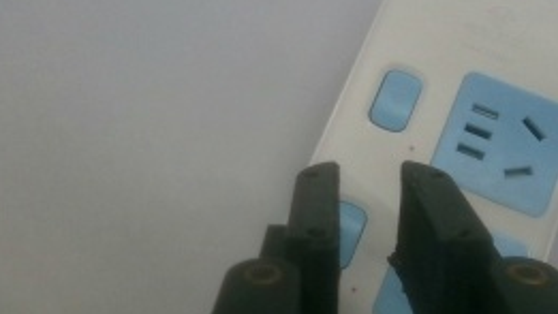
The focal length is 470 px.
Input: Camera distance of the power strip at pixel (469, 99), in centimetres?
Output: 13.5 cm
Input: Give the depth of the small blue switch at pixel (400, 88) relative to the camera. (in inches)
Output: 5.4 in
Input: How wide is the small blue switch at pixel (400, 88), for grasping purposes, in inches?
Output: 0.4 in
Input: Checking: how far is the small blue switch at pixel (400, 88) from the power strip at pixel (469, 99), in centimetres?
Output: 2.0 cm
